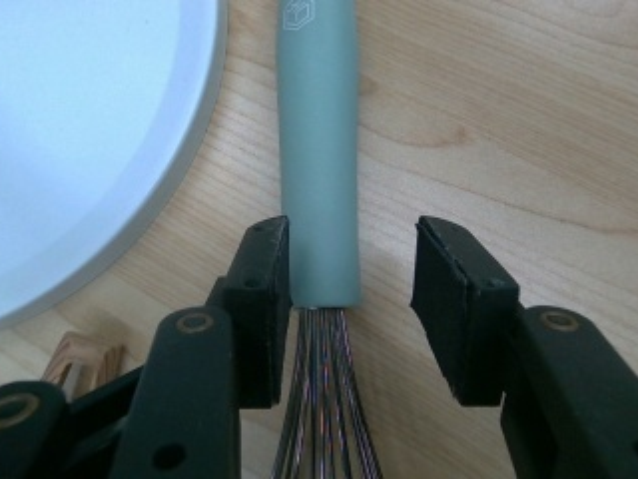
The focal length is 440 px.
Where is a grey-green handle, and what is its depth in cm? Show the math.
Pixel: (316, 32)
Edge pixels: (282, 153), (356, 153)
Size in the image = 356 - 282 = 74 px
True size: about 1.8 cm
Depth = focal length * true size / size in the image = 440 * 1.8 / 74 = 10.7 cm
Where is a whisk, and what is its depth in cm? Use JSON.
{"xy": [312, 154], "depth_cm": 10.1}
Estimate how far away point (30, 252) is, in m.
0.128
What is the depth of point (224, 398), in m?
0.056
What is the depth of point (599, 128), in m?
0.141
